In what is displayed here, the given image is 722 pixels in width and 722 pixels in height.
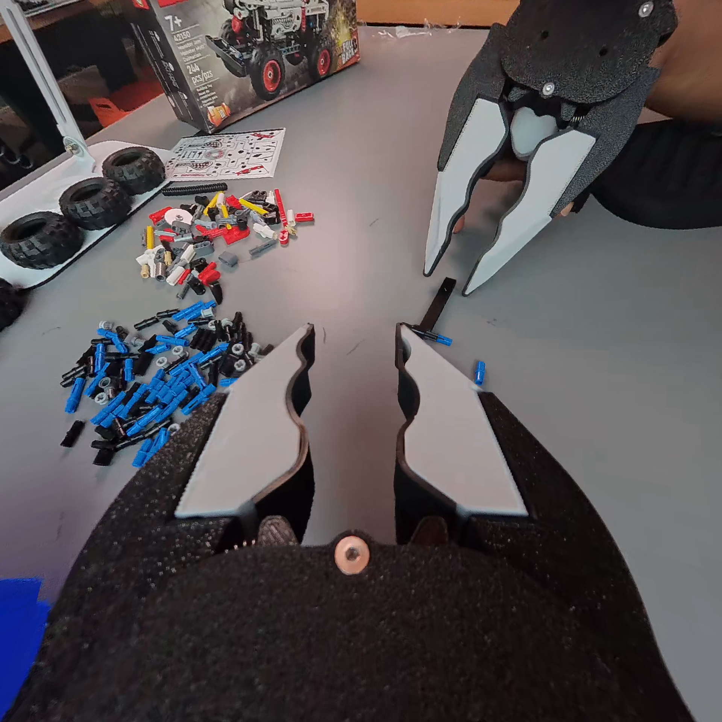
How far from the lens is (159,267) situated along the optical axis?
25.3cm

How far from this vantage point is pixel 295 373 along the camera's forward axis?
101 mm

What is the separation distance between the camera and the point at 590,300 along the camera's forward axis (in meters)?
0.206

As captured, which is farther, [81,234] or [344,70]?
[344,70]

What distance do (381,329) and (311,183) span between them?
196 mm

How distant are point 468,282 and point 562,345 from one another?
0.071 metres

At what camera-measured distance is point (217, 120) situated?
14.53 inches

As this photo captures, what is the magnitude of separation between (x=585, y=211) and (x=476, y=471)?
0.284m

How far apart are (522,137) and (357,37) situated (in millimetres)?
406

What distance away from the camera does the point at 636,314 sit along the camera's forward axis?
19.8 cm

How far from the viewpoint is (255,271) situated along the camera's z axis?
251mm

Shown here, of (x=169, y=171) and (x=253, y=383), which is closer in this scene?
(x=253, y=383)

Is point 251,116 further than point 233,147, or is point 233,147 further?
point 251,116

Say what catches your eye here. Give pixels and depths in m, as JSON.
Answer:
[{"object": "set box", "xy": [250, 54], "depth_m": 0.353}, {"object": "sticker sheet", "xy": [226, 154], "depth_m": 0.350}, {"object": "tyres", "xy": [93, 199], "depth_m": 0.271}]

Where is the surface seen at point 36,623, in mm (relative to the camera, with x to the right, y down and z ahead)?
(-137, 111, 128)

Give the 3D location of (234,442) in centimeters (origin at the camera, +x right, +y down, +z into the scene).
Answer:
(-3.2, 2.1, 7.8)

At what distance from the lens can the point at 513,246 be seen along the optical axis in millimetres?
189

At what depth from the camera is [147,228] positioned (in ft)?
0.938
